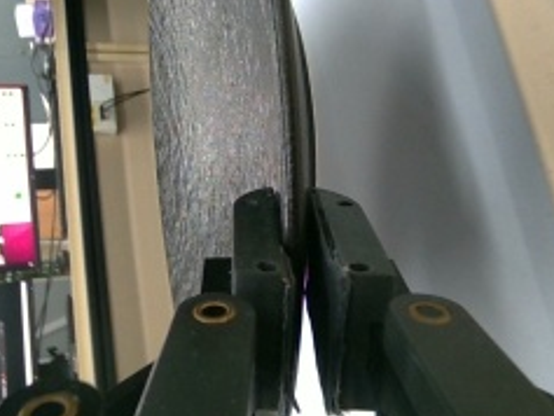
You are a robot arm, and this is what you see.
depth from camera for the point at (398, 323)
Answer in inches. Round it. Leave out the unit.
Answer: 3
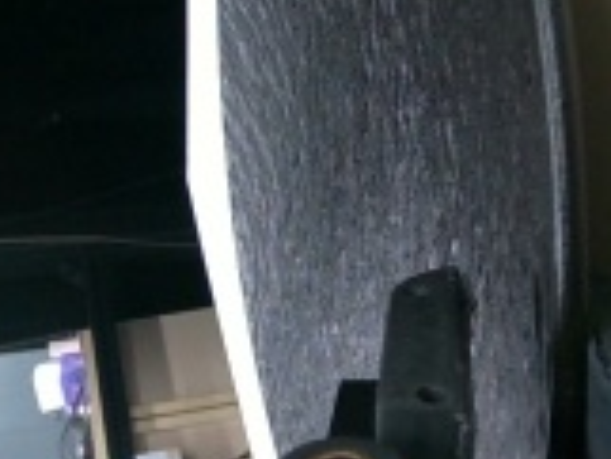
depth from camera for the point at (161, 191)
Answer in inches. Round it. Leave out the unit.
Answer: 60
